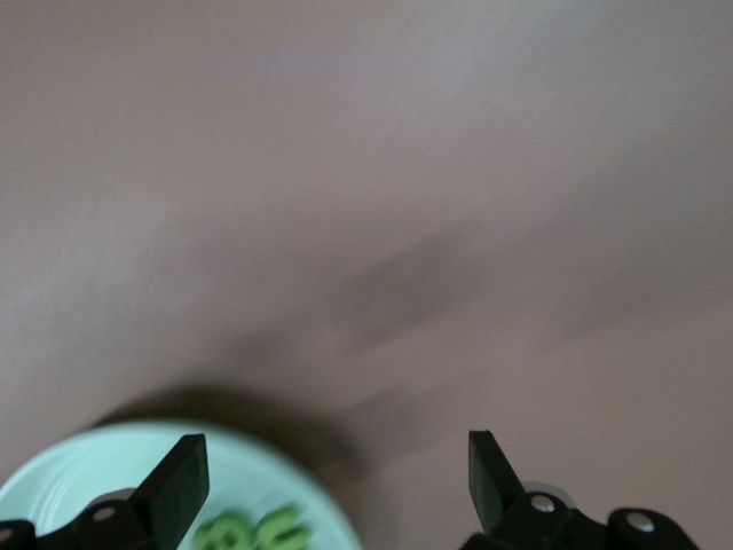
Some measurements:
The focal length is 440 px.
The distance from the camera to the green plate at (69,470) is 8.9 inches.
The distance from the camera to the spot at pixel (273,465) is 8.6 inches.
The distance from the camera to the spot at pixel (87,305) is 8.5 inches.
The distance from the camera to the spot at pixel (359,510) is 9.7 inches.
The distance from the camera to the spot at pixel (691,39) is 7.3 inches.
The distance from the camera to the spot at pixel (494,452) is 5.1 inches.
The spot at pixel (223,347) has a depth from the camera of 8.8 inches.
